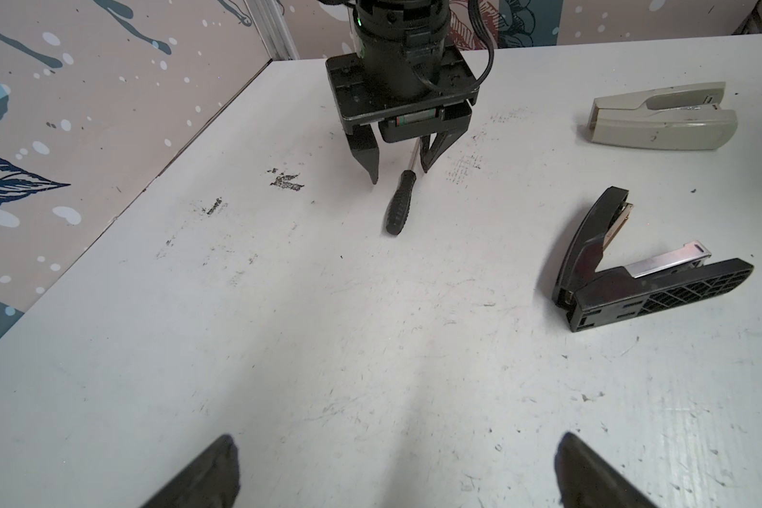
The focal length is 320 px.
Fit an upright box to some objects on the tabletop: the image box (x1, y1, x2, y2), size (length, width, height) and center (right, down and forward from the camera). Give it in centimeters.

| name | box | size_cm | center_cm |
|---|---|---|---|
| black stapler | [552, 187, 754, 332] | [9.6, 9.0, 3.0] | [16.1, 1.3, 21.5] |

